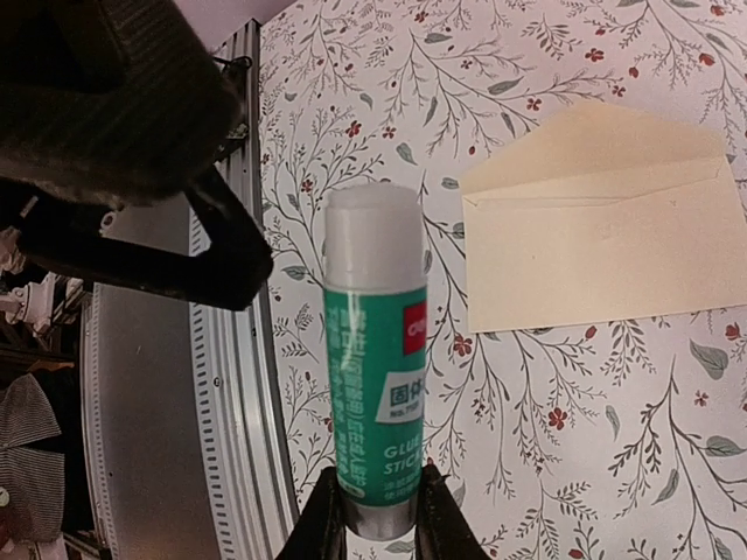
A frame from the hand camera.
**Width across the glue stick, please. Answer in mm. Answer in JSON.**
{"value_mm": 17}

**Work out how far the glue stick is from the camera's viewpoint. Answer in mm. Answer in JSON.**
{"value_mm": 64}

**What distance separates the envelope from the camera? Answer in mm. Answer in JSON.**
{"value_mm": 251}

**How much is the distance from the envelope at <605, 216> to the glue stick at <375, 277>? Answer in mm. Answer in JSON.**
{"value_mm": 253}

